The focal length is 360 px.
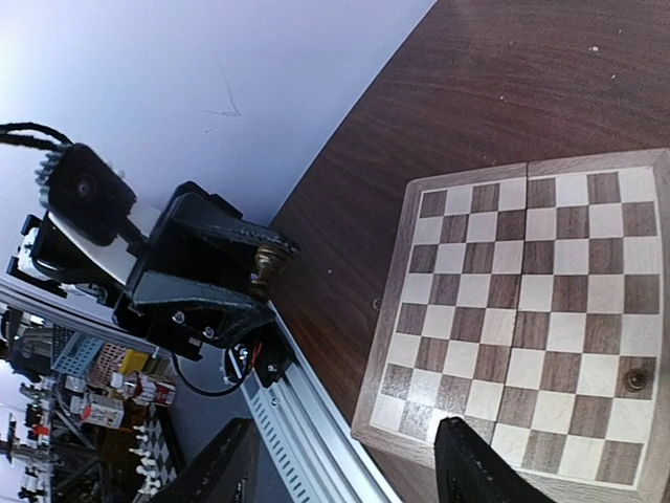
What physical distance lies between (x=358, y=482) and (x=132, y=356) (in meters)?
0.644

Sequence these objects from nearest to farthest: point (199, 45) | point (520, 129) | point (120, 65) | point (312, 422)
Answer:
point (520, 129)
point (312, 422)
point (120, 65)
point (199, 45)

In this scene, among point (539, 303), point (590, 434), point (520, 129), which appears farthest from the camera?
point (520, 129)

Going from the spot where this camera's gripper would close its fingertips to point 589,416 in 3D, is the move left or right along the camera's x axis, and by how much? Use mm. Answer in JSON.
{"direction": "right", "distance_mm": 175}

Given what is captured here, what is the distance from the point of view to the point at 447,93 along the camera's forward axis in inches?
17.56

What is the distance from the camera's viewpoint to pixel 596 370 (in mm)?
200

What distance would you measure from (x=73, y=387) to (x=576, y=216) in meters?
1.156

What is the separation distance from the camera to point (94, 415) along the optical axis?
0.599 m

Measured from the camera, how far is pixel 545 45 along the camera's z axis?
1.168 feet

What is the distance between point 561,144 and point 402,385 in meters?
0.288

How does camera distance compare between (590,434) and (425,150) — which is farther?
(425,150)

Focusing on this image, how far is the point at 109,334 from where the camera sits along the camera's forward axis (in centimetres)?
60.7

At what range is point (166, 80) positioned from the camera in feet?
1.578

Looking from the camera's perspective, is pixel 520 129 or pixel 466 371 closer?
pixel 466 371

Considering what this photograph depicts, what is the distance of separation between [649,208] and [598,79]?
0.183m

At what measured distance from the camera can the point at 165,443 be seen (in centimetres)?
54.3

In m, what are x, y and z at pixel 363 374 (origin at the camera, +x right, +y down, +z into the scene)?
(0.025, 0.137, 0.370)

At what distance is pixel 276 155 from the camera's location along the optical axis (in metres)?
0.634

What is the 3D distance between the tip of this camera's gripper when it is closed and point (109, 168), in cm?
16.3

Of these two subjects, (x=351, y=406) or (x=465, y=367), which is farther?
(x=351, y=406)

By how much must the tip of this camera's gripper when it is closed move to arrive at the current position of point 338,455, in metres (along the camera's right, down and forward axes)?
(-0.004, 0.172, 0.254)

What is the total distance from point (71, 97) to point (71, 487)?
339.3 centimetres

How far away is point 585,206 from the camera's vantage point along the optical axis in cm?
24.9

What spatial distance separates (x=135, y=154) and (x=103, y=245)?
1.451 ft

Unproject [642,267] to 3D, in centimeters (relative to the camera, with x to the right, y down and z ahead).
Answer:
(22.7, 1.4, 20.0)

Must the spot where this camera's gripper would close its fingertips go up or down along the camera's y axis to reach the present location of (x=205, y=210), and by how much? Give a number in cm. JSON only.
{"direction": "up", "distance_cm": 7.5}

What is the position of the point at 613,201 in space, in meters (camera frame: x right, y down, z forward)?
(0.225, -0.039, 0.231)
